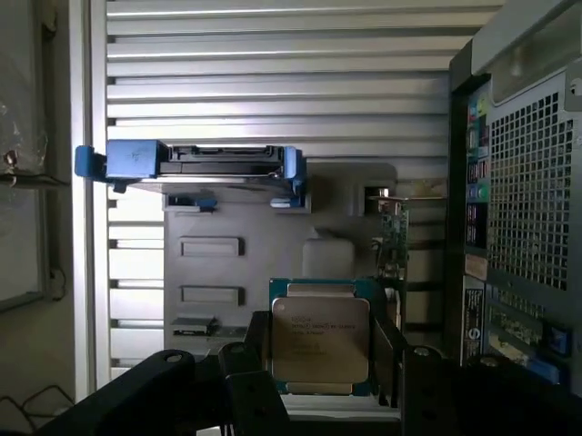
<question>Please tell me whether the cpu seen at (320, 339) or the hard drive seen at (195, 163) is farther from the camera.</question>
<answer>hard drive</answer>
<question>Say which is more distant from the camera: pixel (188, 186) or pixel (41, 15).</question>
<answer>pixel (41, 15)</answer>
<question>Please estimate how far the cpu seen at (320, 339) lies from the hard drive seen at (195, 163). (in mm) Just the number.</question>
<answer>110</answer>
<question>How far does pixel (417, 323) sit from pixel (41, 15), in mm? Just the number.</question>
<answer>1409</answer>
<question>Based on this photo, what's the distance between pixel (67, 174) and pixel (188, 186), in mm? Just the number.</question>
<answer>1170</answer>
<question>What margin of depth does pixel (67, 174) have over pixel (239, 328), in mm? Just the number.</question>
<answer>834</answer>
